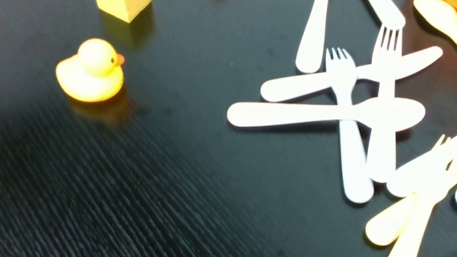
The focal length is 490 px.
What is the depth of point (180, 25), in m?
0.443
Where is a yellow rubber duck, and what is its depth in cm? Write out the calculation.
Position in the image: (90, 75)
Edge pixels: (68, 94), (117, 54)
Size in the image = √((117 − 68)² + (94 − 54)²) = 63 px
Real size ≈ 5.0 cm
Depth = focal length × real size / size in the image = 490 × 5.0 / 63 = 38.9 cm
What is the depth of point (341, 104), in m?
0.406
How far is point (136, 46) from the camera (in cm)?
42.6
